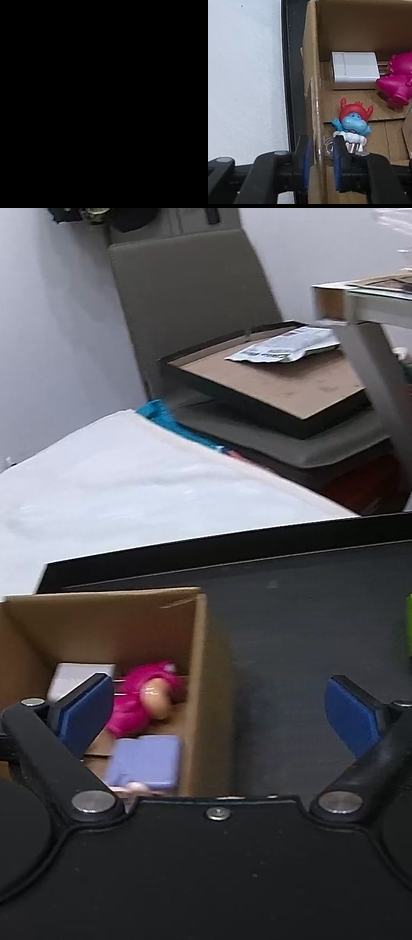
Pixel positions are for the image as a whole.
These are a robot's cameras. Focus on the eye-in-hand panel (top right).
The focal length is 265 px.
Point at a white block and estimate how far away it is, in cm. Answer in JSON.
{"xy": [354, 69], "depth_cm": 25.9}
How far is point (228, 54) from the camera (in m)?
0.303
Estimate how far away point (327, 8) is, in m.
0.217
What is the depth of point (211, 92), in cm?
27.9
